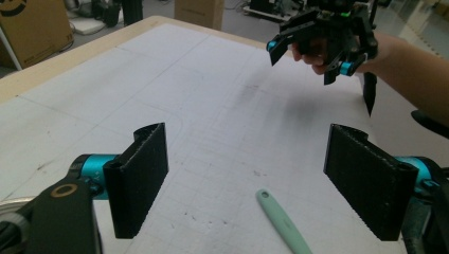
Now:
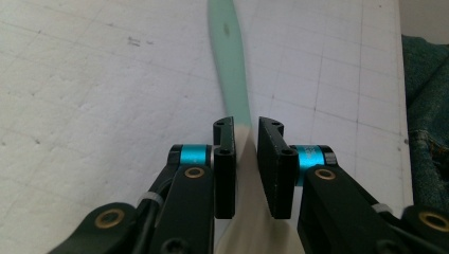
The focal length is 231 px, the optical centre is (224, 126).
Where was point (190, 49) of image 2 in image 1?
[284, 179]
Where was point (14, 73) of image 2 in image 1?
[204, 185]
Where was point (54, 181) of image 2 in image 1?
[238, 244]
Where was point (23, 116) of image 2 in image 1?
[214, 209]
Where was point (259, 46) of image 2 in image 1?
[317, 180]
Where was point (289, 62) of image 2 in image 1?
[334, 191]
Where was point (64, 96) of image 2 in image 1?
[230, 200]
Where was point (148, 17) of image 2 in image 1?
[260, 160]
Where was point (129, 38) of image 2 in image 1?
[254, 171]
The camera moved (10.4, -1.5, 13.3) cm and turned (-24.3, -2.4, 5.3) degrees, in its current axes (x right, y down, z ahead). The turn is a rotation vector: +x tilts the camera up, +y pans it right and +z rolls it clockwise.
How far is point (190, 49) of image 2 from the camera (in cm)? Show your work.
In image 1: (284, 179)
Lens distortion: small
Corrected for the turn = (284, 179) rotated by (24.3, 2.4, -5.3) degrees = (295, 73)
Shift in x = 295 − 190 = 105 px
Pixels from centre = 295 − 224 = 71 px
Depth = (focal length × move right − pixels from centre × move ahead) ÷ shift = (231 × 10.4 − 71 × 13.3) ÷ 105 = (2402.4 − 944.3) ÷ 105 = 1458.1 ÷ 105 = 13.9 cm
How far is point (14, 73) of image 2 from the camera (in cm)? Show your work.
In image 1: (204, 185)
Lens distortion: small
Corrected for the turn = (204, 185) rotated by (24.3, 2.4, -5.3) degrees = (215, 87)
Shift in x = 215 − 14 = 201 px
Pixels from centre = 215 − 224 = -9 px
Depth = (focal length × move right − pixels from centre × move ahead) ÷ shift = (231 × 10.4 − (-9) × 13.3) ÷ 201 = (2402.4 − (-119.7)) ÷ 201 = 2522.1 ÷ 201 = 12.5 cm
